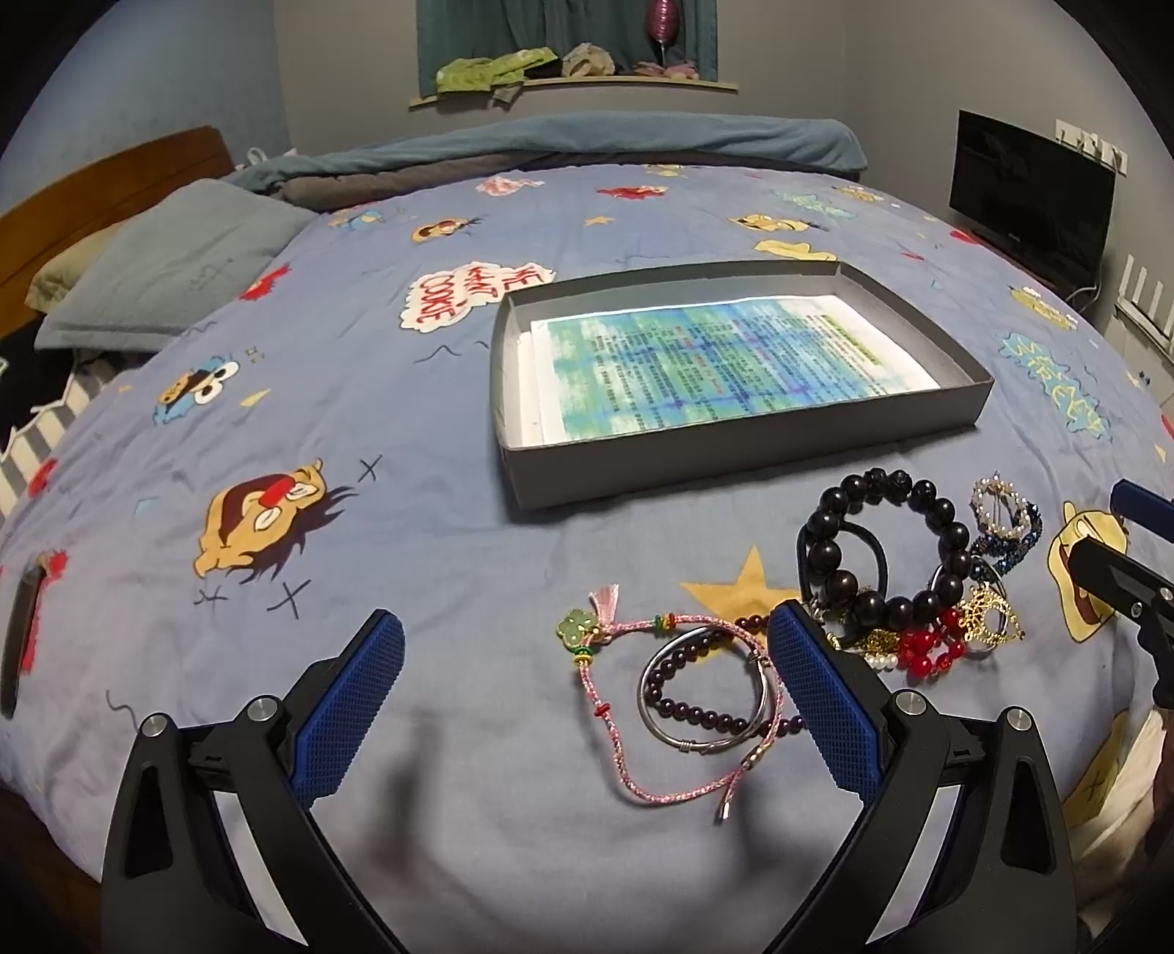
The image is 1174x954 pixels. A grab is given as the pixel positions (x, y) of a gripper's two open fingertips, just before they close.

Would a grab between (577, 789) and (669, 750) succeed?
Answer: Yes

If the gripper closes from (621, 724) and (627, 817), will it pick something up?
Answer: No

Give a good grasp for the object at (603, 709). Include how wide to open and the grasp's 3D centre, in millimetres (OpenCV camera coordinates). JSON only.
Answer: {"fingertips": [[579, 776], [655, 736]], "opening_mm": 29, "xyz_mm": [10, 90, 130]}

